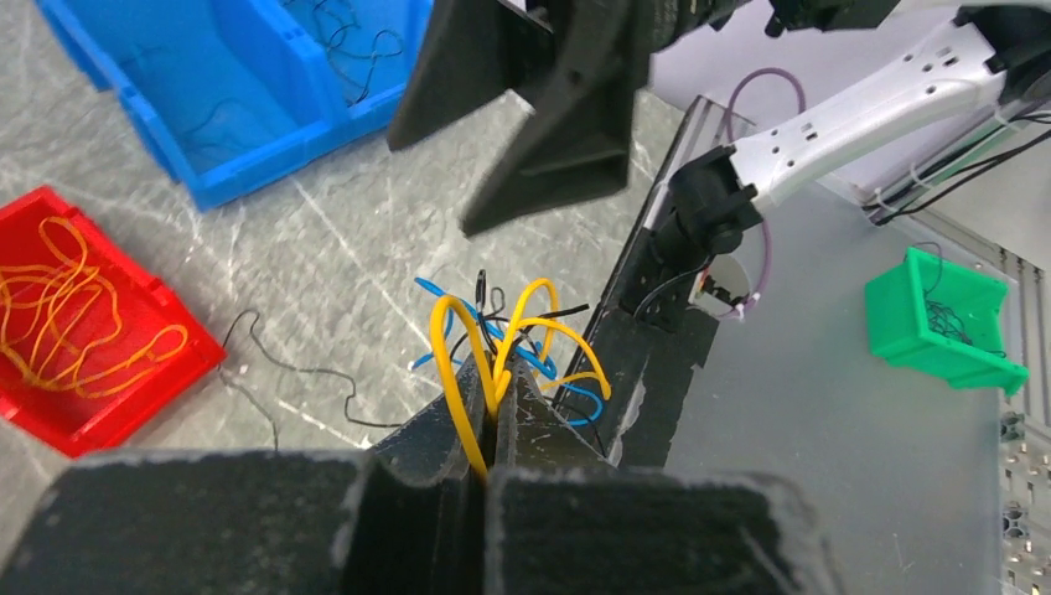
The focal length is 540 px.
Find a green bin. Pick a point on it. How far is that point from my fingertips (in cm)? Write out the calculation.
Where the fingertips would meet: pixel (502, 363), depth ≈ 14.9 cm
Green bin: pixel (928, 282), depth ≈ 62.8 cm
Ahead = object depth − fingertip depth = 62.8 − 14.9 = 47.9 cm
Right of the fingertips ≈ 48.7 cm
Down from the fingertips ≈ -4.0 cm
Distance = √(ahead² + right² + down²) = √(47.9² + 48.7² + (-4.0)²) = 68.4 cm
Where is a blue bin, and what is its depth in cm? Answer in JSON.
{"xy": [253, 81], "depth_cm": 58.8}
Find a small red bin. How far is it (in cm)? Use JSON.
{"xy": [82, 424], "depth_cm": 40.7}
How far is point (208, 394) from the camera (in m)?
0.44
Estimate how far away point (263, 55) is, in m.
0.54
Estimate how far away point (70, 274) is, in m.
0.44
